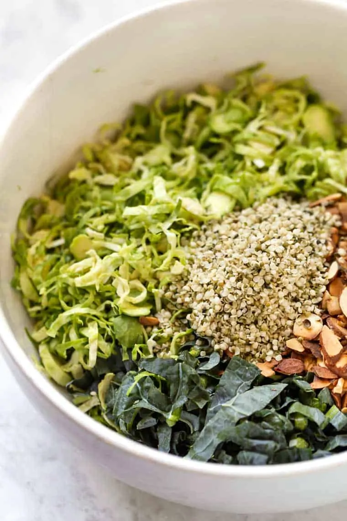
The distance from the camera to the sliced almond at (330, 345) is 19.6 in.
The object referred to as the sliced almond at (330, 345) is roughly 0.7 in long.
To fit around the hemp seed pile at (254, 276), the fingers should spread 3.6 in.
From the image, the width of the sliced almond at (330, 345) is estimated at 0.4 in.
